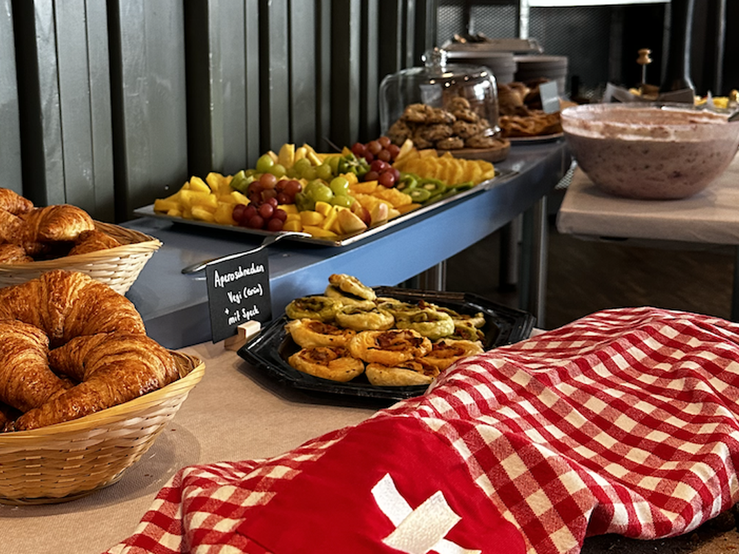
Input: Distance, the fruit platter @ <328, 190> to the croissant @ <60, 307>? Give it in mm.
Output: about 649mm
Input: Any idea how far the pile of croissants @ <12, 362> is from the wicker basket @ <52, 449>? Give it in mm.
Output: about 78mm
Input: How distant is the spot at pixel <172, 219> from the spot at pixel <309, 1>? Give it in mm.
Output: about 647mm
Input: Work out how far the spot at pixel <552, 471> is from the spot at pixel <435, 445>. Give it in mm.
Output: about 80mm
Input: The fruit platter is how far from the camera? Give it in mm.
Output: about 1761mm
Input: I want to know how far the spot at pixel <552, 471> is from the camera. Give it in mm.
Output: about 967mm
Input: How far back from the lens is the wicker basket @ <52, 449>? Give it in mm.
Output: about 1044mm
Input: How far away from the viewer does the croissant @ <60, 307> sit? Give it in mm.
Output: about 1175mm
